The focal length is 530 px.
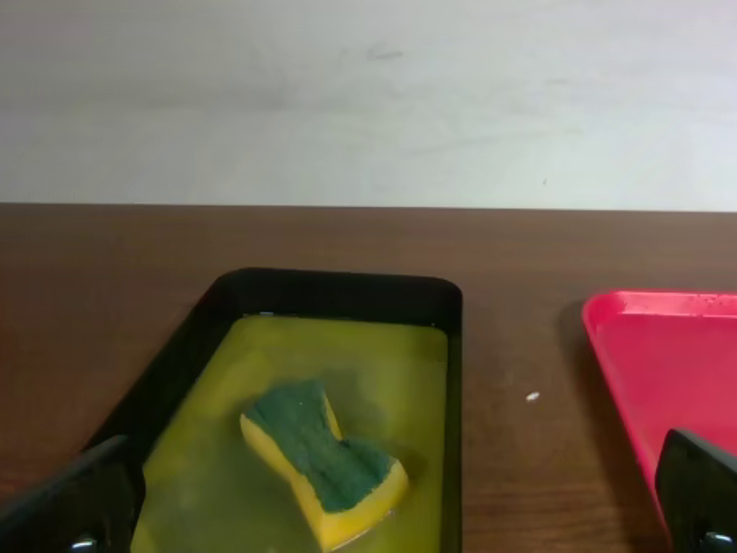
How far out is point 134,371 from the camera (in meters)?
0.382

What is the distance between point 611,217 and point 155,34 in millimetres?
532

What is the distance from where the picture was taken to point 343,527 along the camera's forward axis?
246mm

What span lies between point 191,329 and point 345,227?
0.252 meters

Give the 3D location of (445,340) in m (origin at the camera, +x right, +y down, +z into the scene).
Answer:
(0.058, 0.048, 0.392)

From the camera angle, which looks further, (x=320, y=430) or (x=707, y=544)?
(x=320, y=430)

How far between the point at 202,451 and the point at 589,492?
0.722 ft

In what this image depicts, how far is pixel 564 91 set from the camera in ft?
1.783

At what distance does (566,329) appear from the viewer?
0.408 meters

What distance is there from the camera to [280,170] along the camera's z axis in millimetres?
615

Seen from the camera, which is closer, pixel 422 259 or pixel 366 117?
pixel 422 259

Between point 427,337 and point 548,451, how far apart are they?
0.126m

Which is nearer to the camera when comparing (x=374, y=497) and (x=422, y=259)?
(x=374, y=497)

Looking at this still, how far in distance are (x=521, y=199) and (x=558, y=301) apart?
201 mm

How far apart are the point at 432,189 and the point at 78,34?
407mm

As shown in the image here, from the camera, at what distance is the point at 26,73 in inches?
23.05

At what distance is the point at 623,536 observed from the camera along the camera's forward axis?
0.257 m

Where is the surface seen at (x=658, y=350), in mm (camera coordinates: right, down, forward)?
(217, 55, 377)

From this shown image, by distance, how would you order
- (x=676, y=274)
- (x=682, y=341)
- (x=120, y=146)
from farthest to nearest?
(x=120, y=146)
(x=676, y=274)
(x=682, y=341)

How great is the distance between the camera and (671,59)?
518mm

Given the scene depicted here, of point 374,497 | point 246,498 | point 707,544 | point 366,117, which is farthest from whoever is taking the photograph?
point 366,117

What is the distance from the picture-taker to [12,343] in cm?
41.4

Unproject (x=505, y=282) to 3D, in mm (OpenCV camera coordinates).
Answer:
(125, 5, 471)
